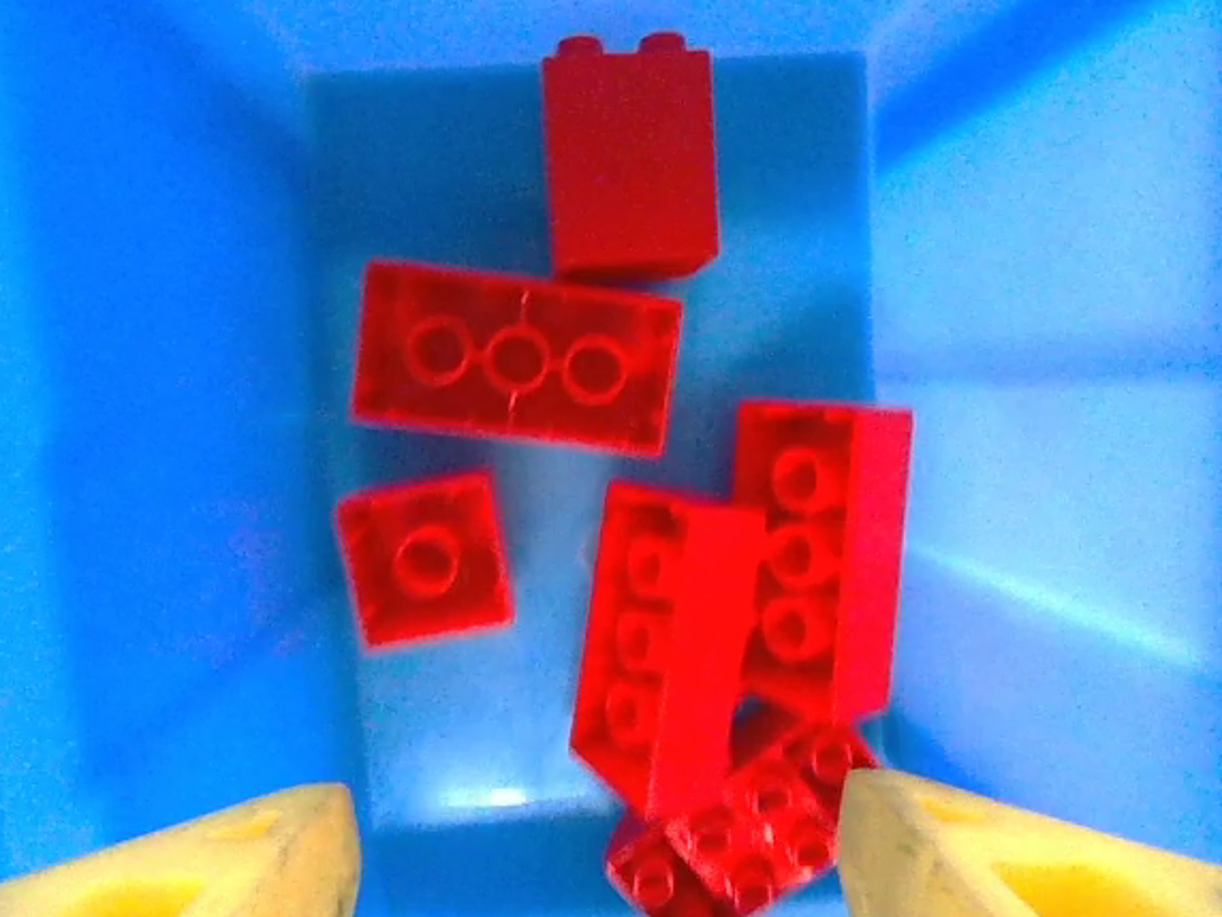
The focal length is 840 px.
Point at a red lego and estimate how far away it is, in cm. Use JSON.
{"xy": [627, 116], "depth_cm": 15.5}
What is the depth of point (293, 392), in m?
0.165
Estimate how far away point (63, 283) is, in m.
0.090
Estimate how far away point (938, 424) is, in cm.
16.7
